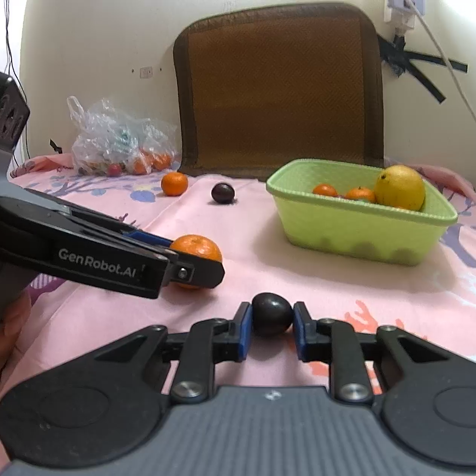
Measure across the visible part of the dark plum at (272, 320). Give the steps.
Physical size ≈ 2.2 cm
Edges: (272, 293), (273, 337)
Apparent size = √((273 − 272)² + (337 − 293)²) = 44 px
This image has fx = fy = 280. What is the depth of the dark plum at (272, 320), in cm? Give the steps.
Distance = focal length × physical size / apparent size = 280 × 2.2 / 44 = 14.0 cm
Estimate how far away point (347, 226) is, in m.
0.211
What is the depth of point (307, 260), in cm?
22.6
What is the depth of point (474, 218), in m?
0.347
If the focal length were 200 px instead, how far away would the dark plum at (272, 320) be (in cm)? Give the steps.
Distance = focal length × physical size / apparent size = 200 × 2.2 / 44 = 10.0 cm
